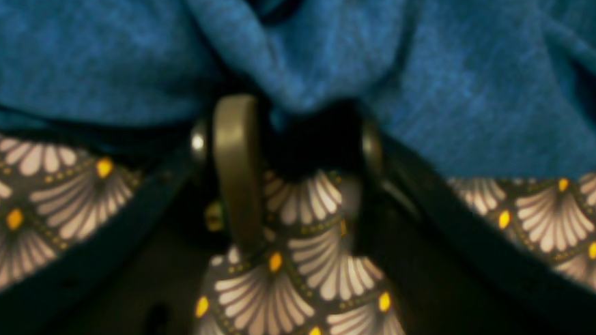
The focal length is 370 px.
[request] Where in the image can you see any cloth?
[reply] (298, 42)
